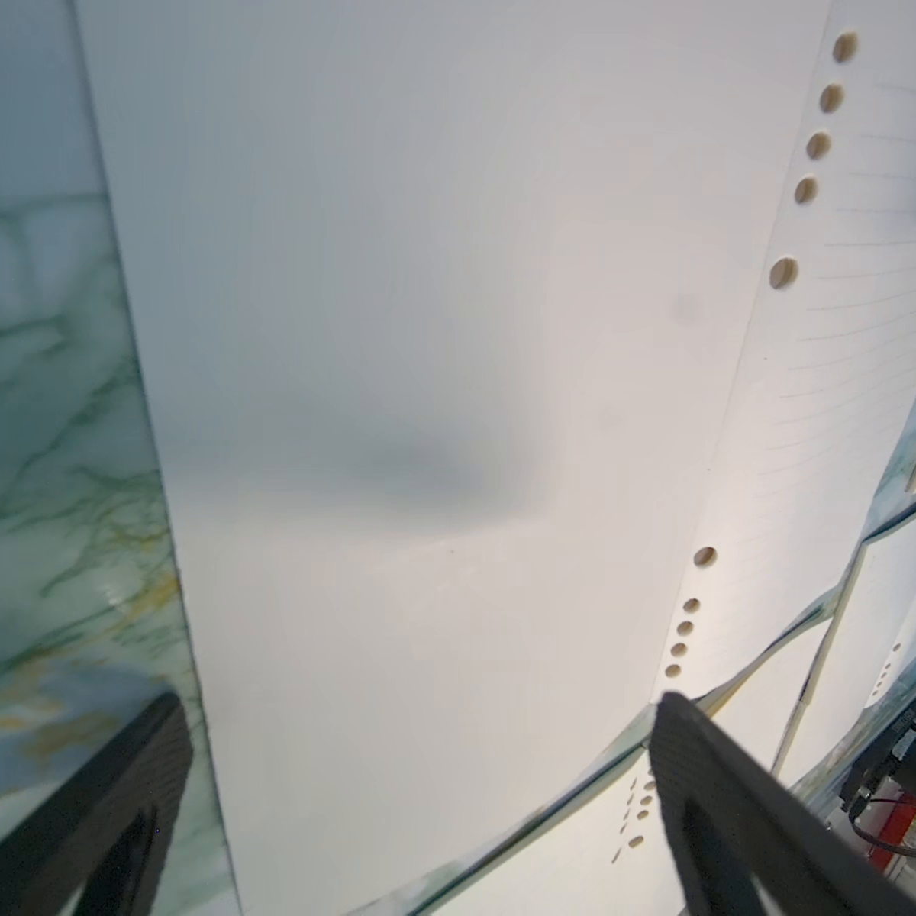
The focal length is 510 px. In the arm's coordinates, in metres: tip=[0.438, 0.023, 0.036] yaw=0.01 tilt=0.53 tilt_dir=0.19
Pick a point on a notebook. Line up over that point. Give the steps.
Notebook: pixel (545, 265)
Going straight down, the gripper lands at: (354, 642)
Gap right in the picture ~ 0.041 m
Gap up in the picture ~ 0.074 m
Picture right, in the arm's axes = (cos(yaw), sin(yaw)) = (cos(0.01), sin(0.01)) = (1.000, 0.010)
Picture up, in the arm's axes = (-sin(yaw), cos(yaw)) = (-0.010, 1.000)
Move = gap right * picture right + gap up * picture up = 0.041 * (1.000, 0.010) + 0.074 * (-0.010, 1.000) = (0.040, 0.074) m
New position = tip + move = (0.438, 0.023) + (0.040, 0.074) = (0.478, 0.097) m
Distance to move = sqrt(0.040**2 + 0.074**2) = 0.084 m
Lined up to begin with (within 0.02 m)? 0.084 >= 0.02, so no
